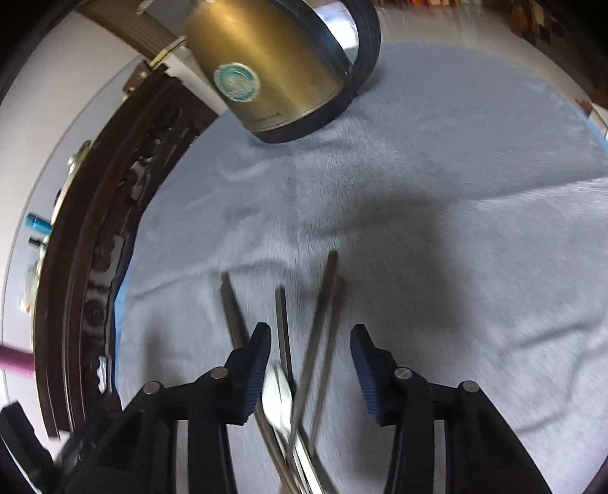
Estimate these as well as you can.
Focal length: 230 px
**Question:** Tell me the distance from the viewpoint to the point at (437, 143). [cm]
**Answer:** ~15.3cm

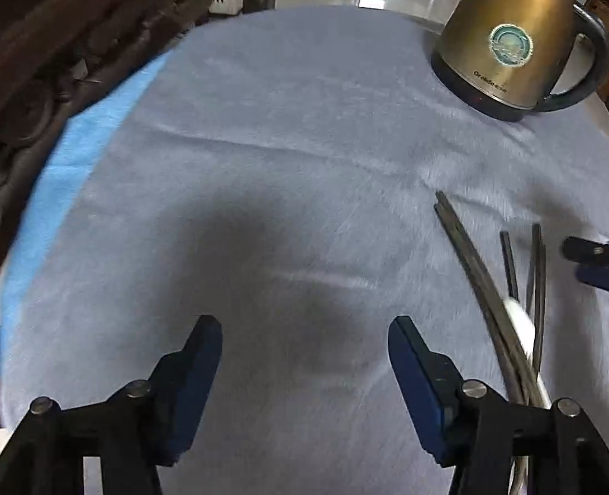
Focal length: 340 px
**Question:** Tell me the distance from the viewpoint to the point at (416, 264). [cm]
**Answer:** ~25.5cm

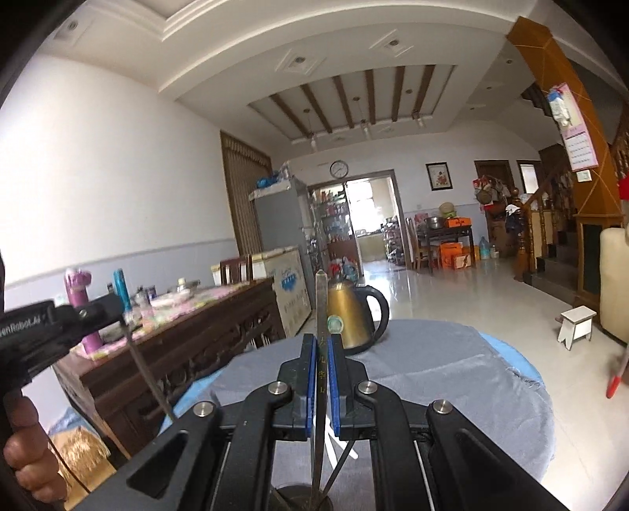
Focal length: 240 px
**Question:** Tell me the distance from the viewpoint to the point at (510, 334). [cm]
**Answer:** ~138.1cm

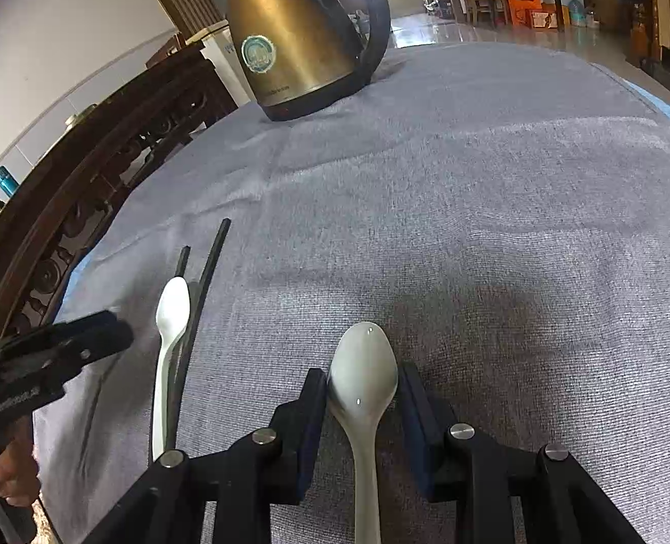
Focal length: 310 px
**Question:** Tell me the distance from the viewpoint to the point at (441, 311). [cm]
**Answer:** ~13.0cm

